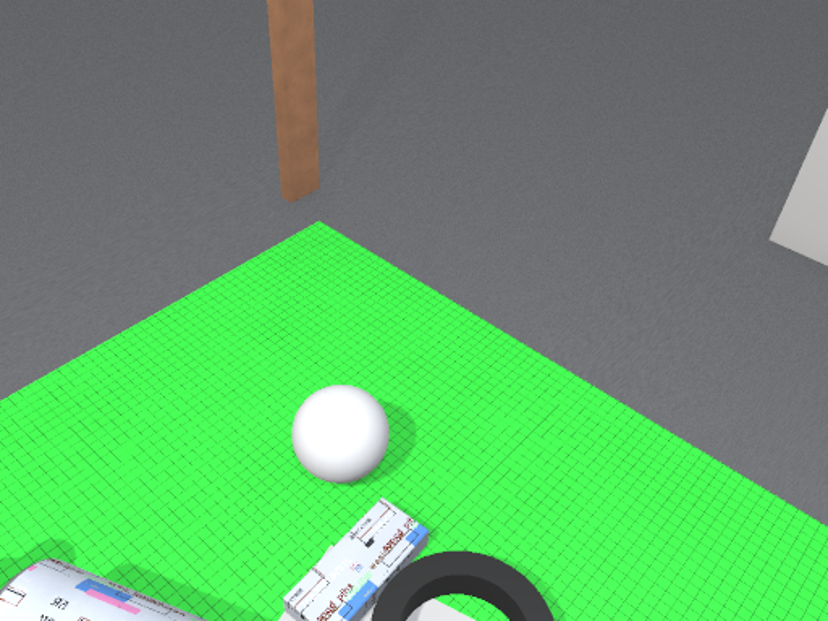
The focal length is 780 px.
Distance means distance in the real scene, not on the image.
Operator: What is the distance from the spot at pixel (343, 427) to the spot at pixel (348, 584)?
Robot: 9.6 centimeters
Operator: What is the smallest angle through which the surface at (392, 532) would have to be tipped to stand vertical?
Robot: 90°
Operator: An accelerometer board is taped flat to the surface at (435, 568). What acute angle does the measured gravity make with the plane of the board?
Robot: 89°
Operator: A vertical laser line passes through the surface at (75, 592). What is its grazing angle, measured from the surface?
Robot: 66°
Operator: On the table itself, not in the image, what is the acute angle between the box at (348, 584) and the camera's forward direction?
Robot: 35°
